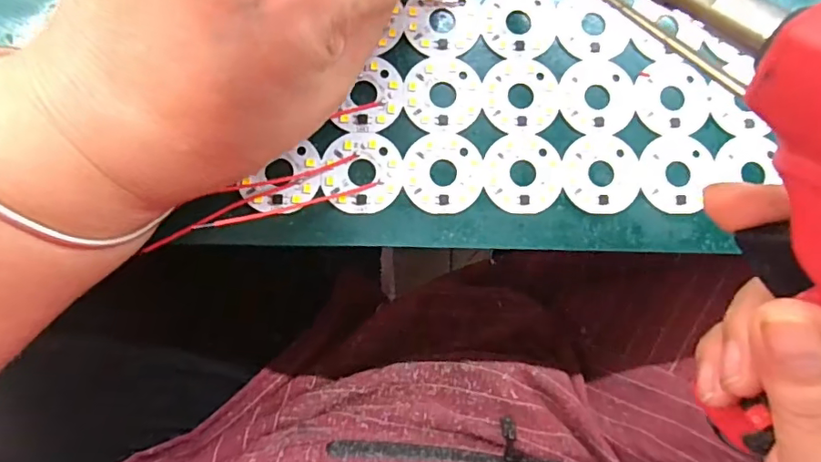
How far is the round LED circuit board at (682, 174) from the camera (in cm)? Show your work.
Edge pixels: (677, 135), (677, 214)
Actual span ≈ 3.1 cm
Span in pixels = 214 − 135 = 79 px
Focal length ≈ 520 px
Depth = focal length × actual span ÷ span in pixels = 520 × 3.1 ÷ 79 = 20.4 cm
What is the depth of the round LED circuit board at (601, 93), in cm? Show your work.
Edge pixels: (558, 96), (634, 96)
Actual span ≈ 3.0 cm
Span in pixels = 634 − 558 = 76 px
Depth = focal length × actual span ÷ span in pixels = 520 × 3.0 ÷ 76 = 20.5 cm
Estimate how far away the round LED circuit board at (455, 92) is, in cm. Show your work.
Edge pixels: (404, 95), (481, 95)
Actual span ≈ 3.0 cm
Span in pixels = 481 − 404 = 77 px
Depth = focal length × actual span ÷ span in pixels = 520 × 3.0 ÷ 77 = 20.3 cm
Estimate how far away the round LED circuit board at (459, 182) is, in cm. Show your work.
Edge pixels: (442, 132), (442, 214)
Actual span ≈ 3.1 cm
Span in pixels = 214 − 132 = 82 px
Depth = focal length × actual span ÷ span in pixels = 520 × 3.1 ÷ 82 = 19.7 cm
